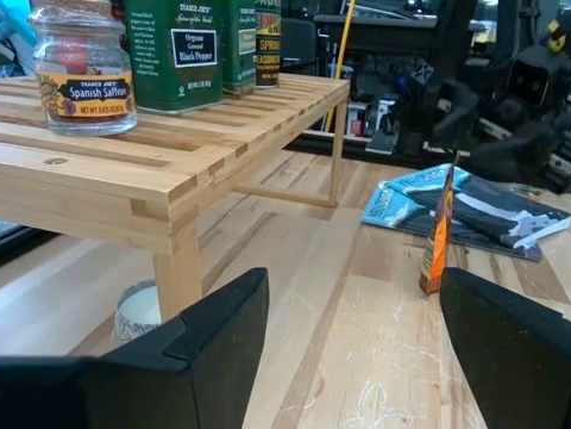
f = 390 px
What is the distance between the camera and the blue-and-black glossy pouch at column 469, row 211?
Estimated at 52.7 cm.
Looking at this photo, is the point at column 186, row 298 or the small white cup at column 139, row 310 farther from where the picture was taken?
The small white cup at column 139, row 310.
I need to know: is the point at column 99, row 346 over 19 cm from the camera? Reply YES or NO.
YES
